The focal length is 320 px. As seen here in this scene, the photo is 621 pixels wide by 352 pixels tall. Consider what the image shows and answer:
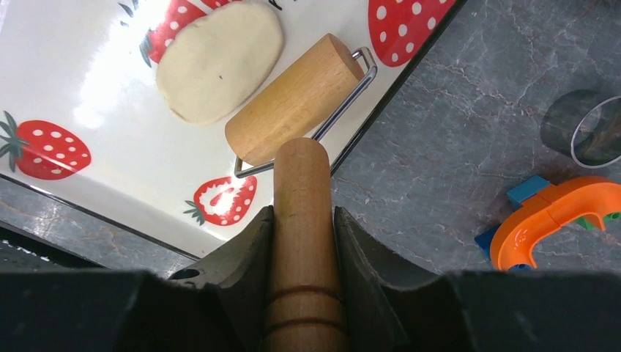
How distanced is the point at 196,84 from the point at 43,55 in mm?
102

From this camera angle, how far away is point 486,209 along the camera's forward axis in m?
0.312

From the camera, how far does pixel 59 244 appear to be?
283 millimetres

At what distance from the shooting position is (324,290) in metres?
0.105

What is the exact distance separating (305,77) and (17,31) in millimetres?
193

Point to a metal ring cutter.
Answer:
(592, 130)

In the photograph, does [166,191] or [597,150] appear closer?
[166,191]

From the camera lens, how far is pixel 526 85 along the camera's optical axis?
261 mm

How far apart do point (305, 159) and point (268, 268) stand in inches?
2.40

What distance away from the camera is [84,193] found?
0.262 m

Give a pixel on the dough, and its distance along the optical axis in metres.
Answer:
(220, 61), 0.220 metres

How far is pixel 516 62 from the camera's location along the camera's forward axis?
0.825ft

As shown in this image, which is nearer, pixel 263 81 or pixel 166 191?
pixel 263 81

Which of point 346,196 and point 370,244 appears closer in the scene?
point 370,244

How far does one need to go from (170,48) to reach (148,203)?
0.429 ft

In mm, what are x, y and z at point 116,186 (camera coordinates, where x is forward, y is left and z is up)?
(262, 160, -8)

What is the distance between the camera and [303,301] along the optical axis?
0.328 ft

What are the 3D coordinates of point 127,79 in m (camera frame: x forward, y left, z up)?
(0.226, 0.131, 0.070)

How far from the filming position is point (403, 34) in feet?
0.754
